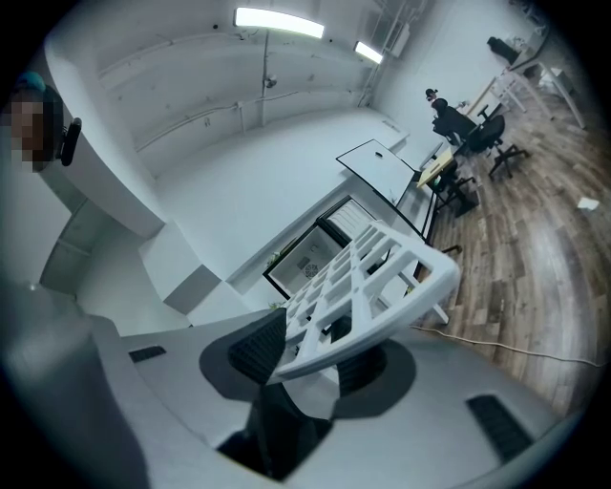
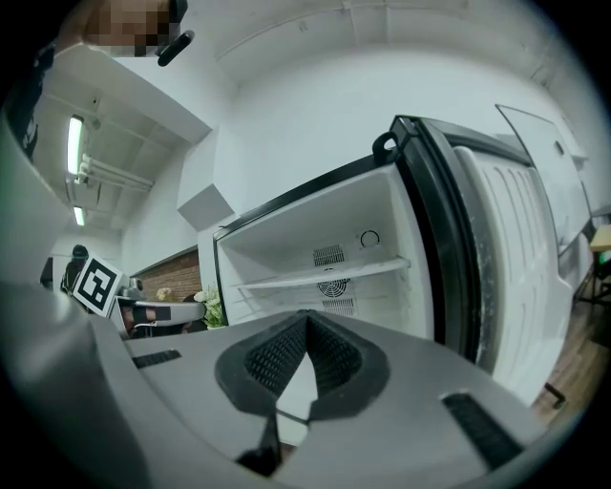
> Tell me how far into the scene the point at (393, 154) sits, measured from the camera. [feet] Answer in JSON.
{"result_ft": 0.4}
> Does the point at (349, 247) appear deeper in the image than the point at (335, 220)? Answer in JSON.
{"result": true}
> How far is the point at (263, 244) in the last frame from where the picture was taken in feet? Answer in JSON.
{"result_ft": 1.1}
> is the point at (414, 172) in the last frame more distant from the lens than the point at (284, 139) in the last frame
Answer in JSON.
{"result": false}
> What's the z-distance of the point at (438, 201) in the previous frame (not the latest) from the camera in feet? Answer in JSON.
{"result_ft": 6.6}
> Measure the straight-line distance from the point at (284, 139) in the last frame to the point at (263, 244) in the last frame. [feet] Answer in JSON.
{"result_ft": 2.3}
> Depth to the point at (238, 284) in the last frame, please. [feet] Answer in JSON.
{"result_ft": 1.0}
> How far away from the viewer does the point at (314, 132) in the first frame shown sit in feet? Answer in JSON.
{"result_ft": 6.2}
